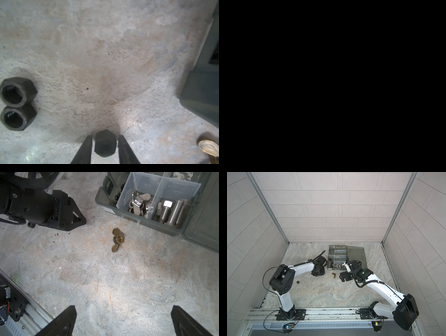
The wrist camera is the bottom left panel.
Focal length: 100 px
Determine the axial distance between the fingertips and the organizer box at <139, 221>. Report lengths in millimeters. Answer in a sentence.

The forward distance from the fingertips along the gripper's pointing direction to the organizer box at <139, 221> is 144 millimeters.

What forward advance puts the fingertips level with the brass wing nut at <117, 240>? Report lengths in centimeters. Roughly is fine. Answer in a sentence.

The approach-axis offset between the TCP and the brass wing nut at <117, 240> is 16 centimeters.

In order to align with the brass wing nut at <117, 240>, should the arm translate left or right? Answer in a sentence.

Relative to the gripper, the brass wing nut at <117, 240> is on the left.

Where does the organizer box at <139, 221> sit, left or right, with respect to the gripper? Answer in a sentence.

Relative to the end effector, the organizer box at <139, 221> falls on the right.

